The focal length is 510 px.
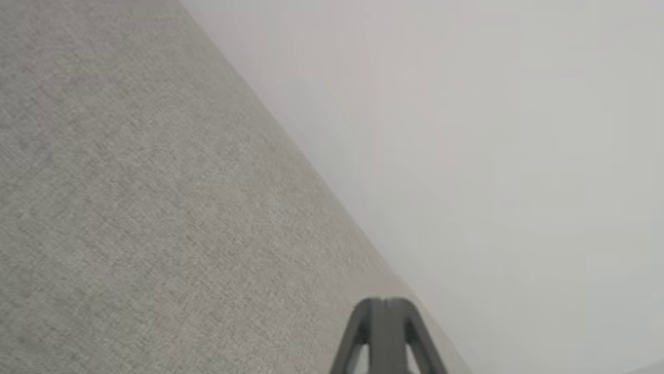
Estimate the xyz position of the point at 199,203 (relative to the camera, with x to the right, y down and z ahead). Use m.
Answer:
(-0.068, 0.009, 0.267)

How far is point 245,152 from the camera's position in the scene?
330 mm

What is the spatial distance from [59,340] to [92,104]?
0.117m

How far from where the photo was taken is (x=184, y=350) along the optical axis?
0.210m

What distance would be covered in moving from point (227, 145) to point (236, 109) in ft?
0.143

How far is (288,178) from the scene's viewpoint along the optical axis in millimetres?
356

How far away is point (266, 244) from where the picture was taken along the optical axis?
0.292 metres

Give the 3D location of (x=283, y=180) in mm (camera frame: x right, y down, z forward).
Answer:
(-32, -5, 349)

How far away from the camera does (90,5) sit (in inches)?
11.35

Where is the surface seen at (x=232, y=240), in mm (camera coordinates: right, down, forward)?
(-52, 28, 270)

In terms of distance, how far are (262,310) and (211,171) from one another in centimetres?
8.5

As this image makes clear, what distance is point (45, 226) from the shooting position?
0.195m

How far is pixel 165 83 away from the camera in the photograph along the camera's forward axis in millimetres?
304

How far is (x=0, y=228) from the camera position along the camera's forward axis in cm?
18.2

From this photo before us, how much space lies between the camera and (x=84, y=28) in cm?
27.6
